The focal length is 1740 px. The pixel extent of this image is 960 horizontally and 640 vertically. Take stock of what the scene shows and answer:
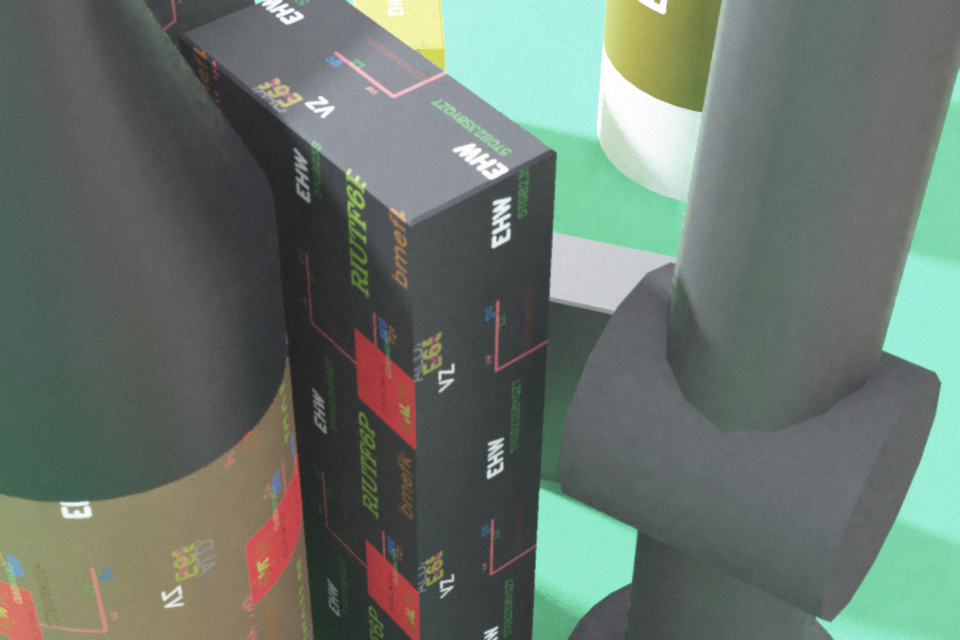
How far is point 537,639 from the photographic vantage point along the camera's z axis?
486 mm

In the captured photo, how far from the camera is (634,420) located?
1.171 ft

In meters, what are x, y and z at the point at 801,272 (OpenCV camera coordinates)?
(0.059, -0.009, 0.322)

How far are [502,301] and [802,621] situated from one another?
103 mm

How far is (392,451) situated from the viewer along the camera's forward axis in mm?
382

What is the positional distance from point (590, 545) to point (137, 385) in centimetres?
23.0

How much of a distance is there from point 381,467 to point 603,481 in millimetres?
54

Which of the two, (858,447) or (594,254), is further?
(594,254)

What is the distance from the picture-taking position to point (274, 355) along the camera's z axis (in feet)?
1.11

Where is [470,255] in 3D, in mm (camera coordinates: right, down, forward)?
(-2, -13, 347)

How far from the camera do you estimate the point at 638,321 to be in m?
0.36

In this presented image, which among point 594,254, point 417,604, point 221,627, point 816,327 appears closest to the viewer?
point 816,327

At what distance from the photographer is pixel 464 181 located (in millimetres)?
339

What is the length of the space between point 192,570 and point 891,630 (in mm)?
228

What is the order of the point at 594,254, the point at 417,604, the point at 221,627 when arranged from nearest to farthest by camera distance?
the point at 221,627 < the point at 417,604 < the point at 594,254

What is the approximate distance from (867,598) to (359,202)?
229 millimetres

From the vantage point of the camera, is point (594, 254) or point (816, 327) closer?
point (816, 327)

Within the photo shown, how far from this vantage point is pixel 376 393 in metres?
0.38

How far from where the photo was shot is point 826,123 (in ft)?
1.00

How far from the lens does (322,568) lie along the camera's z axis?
17.67 inches

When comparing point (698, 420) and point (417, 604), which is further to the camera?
point (417, 604)

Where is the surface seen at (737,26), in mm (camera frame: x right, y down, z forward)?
(45, -52, 307)

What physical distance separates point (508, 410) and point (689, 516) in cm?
5.2
